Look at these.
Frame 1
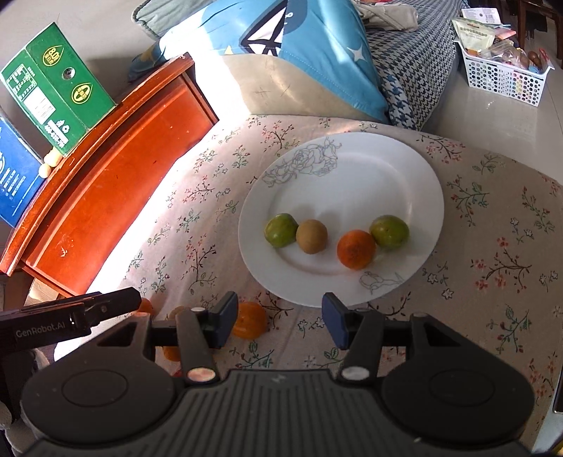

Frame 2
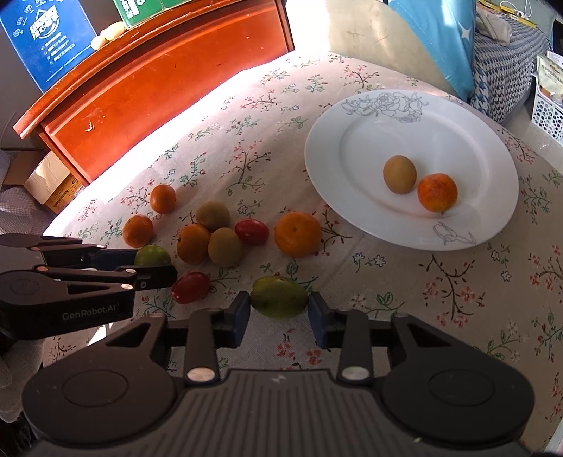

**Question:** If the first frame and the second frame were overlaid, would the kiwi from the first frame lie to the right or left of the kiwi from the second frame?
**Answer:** right

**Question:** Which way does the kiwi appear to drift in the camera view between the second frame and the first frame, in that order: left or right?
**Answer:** right

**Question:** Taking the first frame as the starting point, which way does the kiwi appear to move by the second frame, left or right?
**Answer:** left

